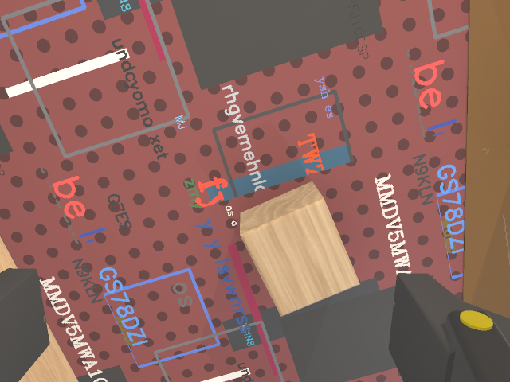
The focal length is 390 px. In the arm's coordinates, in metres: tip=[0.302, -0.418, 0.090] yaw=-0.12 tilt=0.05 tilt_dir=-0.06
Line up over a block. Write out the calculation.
Block: at (297, 249)
Spot straight below the gripper: (231, 184)
Offset right in the picture ≈ 0.030 m
Offset up in the picture ≈ -0.021 m
Picture right, in the arm's axes = (cos(yaw), sin(yaw)) = (cos(-0.12), sin(-0.12)) = (0.993, -0.120)
Picture up, in the arm's axes = (-sin(yaw), cos(yaw)) = (0.120, 0.993)
Move = offset right × picture right + offset up × picture up = 0.030 × (0.993, -0.120) + (-0.021) × (0.120, 0.993) = (0.027, -0.024) m
New position = tip + move = (0.302, -0.418) + (0.027, -0.024) = (0.329, -0.442) m
Length of the move = √(0.027² + (-0.024)²) = 0.036 m
Already lined up (within 0.02 m)? 0.036 ≥ 0.02, so no
